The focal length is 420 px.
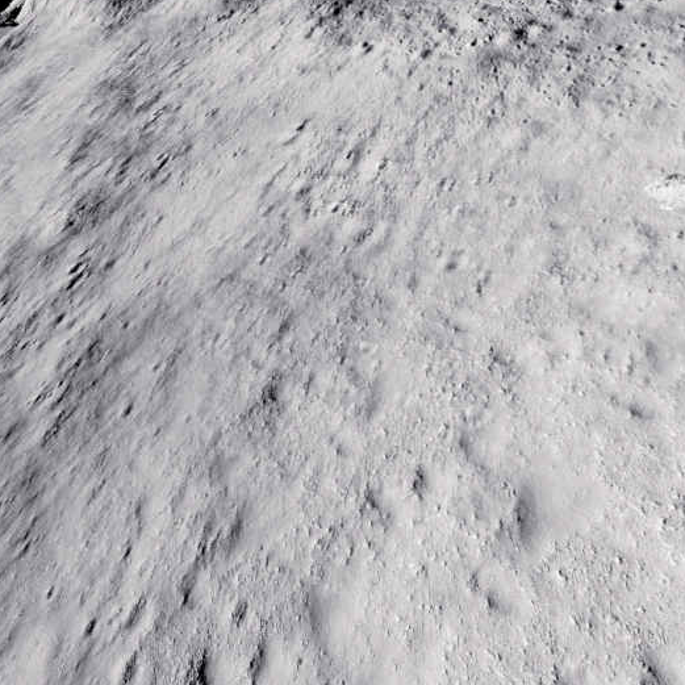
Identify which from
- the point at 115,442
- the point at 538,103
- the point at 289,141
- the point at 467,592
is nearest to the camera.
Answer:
the point at 467,592

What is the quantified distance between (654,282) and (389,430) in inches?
265

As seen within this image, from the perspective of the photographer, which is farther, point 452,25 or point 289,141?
point 452,25

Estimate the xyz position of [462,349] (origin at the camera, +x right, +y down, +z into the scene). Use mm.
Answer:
(2911, 133, 10153)

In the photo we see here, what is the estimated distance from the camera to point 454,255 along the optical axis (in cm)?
1218

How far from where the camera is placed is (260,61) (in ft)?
94.7

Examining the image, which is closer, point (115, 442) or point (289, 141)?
point (115, 442)

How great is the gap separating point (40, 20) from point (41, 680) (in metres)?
96.8

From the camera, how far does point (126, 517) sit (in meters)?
10.5

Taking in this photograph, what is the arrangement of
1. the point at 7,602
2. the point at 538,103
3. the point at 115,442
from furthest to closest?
the point at 538,103 → the point at 115,442 → the point at 7,602

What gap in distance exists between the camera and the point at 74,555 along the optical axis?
1026 centimetres

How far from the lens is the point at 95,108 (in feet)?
112

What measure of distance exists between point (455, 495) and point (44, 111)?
50.5m

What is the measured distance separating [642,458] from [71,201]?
28275 mm

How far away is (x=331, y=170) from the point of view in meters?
17.6

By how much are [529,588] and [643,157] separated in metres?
11.7

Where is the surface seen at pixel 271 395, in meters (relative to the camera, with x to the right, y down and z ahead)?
(-1.92, 1.40, 11.60)

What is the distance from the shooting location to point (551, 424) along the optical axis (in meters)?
8.15

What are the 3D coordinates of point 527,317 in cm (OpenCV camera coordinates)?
(444, -62, 994)

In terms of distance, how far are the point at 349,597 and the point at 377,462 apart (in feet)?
8.29

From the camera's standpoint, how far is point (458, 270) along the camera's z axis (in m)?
11.8

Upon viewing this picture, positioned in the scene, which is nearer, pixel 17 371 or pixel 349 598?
pixel 349 598

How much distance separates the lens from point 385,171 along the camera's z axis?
1615cm
